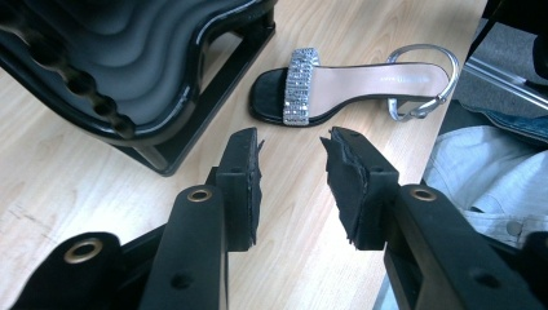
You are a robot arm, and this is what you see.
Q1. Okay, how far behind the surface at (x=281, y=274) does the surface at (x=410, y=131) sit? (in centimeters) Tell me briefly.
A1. My estimate is 6.6 cm.

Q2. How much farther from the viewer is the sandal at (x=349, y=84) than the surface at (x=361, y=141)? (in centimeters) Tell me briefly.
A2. The gap is 25.4 cm.

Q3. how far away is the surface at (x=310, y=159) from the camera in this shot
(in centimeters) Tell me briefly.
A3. Looks like 34.5 cm.

